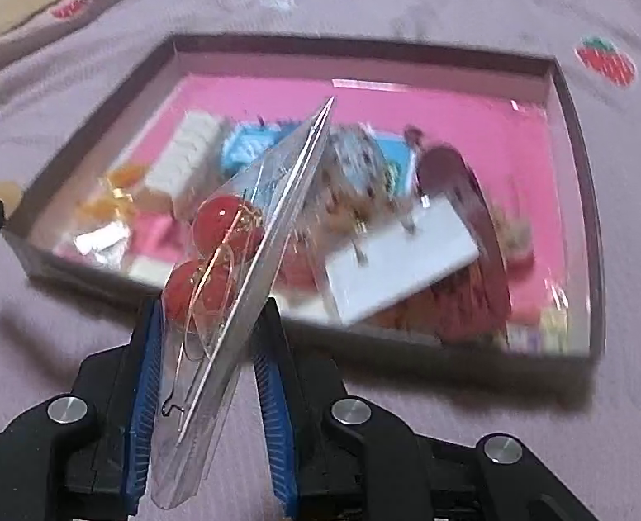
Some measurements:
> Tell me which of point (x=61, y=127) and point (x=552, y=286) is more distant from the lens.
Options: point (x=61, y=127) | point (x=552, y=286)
point (x=61, y=127)
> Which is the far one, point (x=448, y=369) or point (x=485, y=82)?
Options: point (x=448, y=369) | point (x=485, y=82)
point (x=485, y=82)
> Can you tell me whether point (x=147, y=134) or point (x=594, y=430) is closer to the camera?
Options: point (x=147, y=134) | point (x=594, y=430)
point (x=594, y=430)
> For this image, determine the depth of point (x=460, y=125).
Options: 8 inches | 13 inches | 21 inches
13 inches
